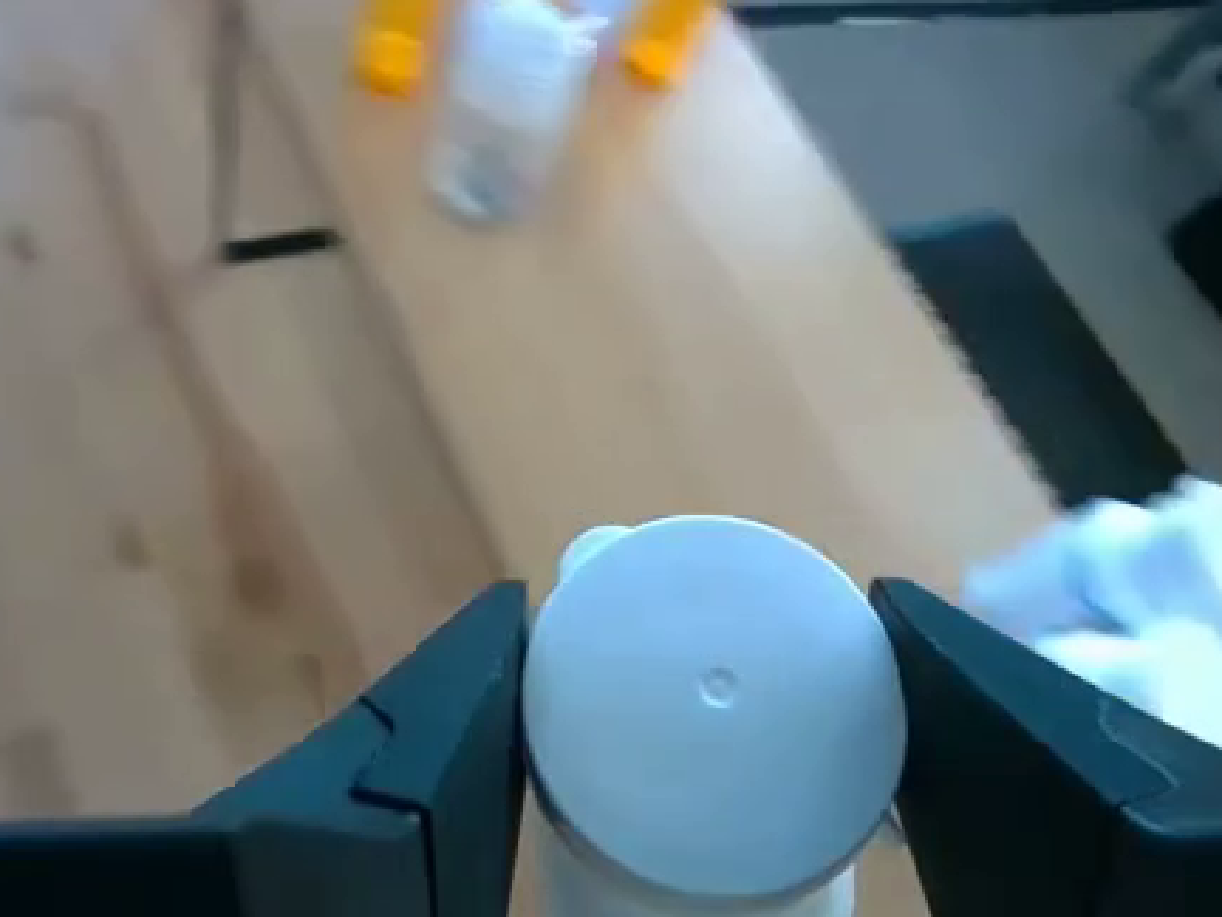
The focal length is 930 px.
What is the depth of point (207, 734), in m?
0.327
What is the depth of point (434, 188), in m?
0.285
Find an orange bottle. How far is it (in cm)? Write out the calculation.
Location: (400, 26)
Edge pixels: (363, 20), (435, 38)
Apparent size = √((435 - 363)² + (38 - 20)²) = 74 px
Actual size ≈ 2.2 cm
Depth = focal length × actual size / apparent size = 930 × 2.2 / 74 = 27.6 cm
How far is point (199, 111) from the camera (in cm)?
43.9
